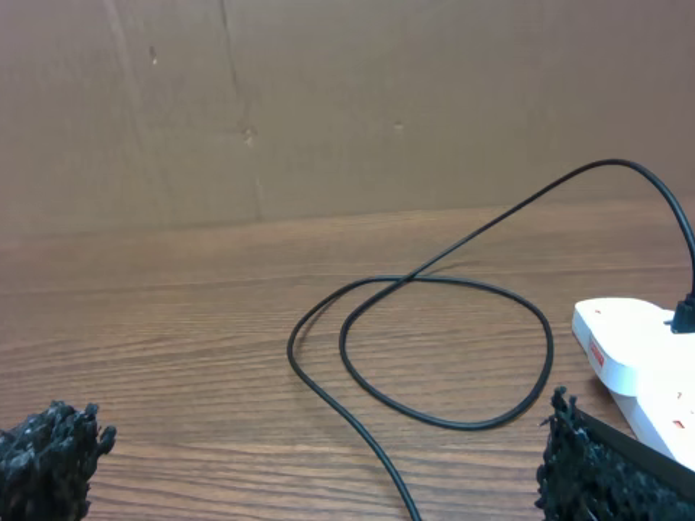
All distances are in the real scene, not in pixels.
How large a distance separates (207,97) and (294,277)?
0.263 meters

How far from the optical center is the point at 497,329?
1.308ft

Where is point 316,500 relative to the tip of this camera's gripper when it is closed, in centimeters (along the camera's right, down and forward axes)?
(-1.4, 10.7, 18.2)

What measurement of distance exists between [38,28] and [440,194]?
54.4cm

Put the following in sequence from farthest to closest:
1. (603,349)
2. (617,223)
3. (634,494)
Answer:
1. (617,223)
2. (603,349)
3. (634,494)

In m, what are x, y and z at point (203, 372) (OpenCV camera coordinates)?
(-0.120, 0.093, 0.384)

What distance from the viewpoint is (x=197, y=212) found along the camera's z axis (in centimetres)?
65.3

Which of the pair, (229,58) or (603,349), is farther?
(229,58)

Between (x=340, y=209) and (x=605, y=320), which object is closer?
(x=605, y=320)

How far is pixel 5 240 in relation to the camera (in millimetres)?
691

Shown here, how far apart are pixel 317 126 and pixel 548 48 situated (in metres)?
0.275

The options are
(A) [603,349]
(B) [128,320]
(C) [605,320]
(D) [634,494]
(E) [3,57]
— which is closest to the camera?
(D) [634,494]

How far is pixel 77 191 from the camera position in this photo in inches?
25.69

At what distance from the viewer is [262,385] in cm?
36.6

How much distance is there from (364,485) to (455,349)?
14.0 cm

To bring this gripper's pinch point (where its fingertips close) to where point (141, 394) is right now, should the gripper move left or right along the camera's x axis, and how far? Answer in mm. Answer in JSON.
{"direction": "left", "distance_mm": 161}

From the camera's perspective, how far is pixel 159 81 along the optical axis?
575mm

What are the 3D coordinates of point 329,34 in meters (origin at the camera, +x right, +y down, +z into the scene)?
(-0.021, -0.261, 0.538)

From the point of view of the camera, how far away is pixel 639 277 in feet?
1.459

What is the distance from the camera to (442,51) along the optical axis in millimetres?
538

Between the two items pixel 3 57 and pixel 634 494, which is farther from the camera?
pixel 3 57

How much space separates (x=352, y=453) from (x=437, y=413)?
0.217 ft

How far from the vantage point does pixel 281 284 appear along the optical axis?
1.629ft

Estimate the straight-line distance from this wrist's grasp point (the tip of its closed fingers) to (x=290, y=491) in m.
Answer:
0.218

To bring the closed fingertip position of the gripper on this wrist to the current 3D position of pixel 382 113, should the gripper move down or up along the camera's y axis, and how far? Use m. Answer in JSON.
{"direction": "up", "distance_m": 0.213}

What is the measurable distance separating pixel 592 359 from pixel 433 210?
0.333 metres

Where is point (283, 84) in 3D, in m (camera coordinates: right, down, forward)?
(-0.079, -0.214, 0.567)
